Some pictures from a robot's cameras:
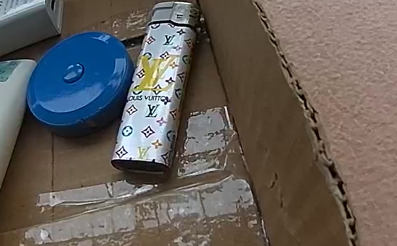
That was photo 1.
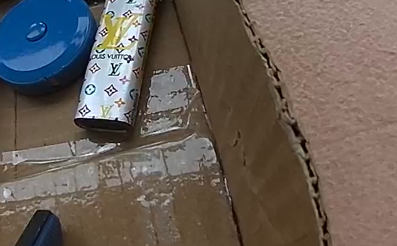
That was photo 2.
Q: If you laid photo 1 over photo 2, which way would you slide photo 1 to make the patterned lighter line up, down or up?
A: up
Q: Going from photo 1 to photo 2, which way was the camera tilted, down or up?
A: down
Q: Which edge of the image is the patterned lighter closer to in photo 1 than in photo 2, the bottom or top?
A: bottom
